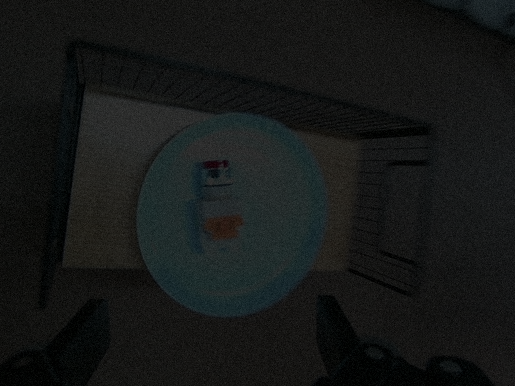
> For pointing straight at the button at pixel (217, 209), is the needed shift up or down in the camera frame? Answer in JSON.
{"answer": "up"}
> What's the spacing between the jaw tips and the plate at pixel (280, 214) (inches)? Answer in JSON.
{"answer_in": 8.1}
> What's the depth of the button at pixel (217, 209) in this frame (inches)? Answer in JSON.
{"answer_in": 12.2}
